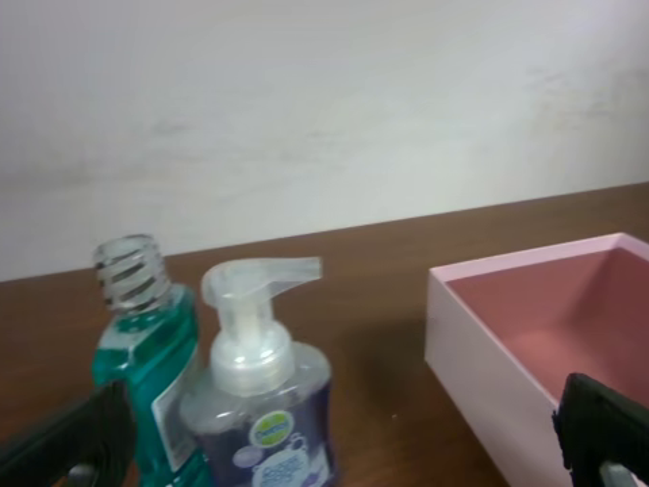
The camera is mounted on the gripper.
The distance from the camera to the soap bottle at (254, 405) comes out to 22.2 centimeters.
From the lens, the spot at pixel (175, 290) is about 26.4 centimeters away.
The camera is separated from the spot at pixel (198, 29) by 51.7 centimeters.
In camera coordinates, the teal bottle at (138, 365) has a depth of 22.5 centimeters.
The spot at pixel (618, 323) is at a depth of 39.5 centimeters.
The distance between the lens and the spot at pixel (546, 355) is 37.8 centimeters.
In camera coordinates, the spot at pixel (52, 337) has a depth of 46.7 centimeters.
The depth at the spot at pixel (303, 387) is 23.4 centimeters.
